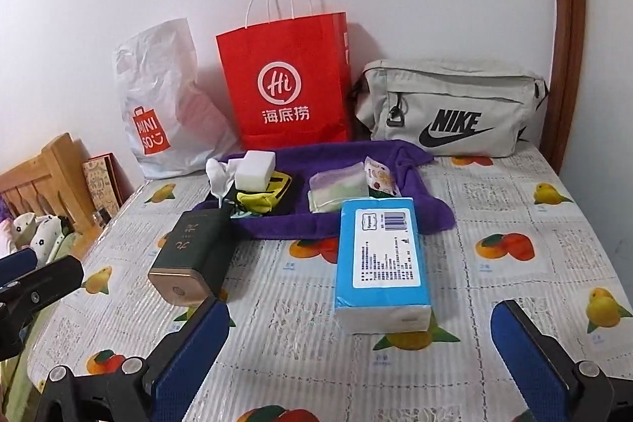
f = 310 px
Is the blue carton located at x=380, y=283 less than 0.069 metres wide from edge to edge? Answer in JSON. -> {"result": false}
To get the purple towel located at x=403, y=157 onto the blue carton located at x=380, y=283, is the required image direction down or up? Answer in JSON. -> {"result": "down"}
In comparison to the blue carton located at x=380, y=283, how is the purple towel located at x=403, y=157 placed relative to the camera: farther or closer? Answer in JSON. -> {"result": "farther"}
